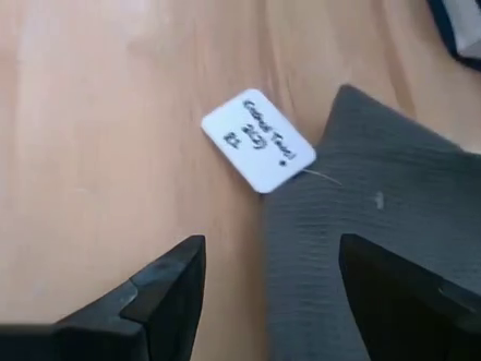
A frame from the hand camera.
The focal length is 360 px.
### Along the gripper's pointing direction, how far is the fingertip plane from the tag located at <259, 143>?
2.9 inches in the pointing direction.

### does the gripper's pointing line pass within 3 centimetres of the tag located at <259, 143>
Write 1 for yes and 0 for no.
1

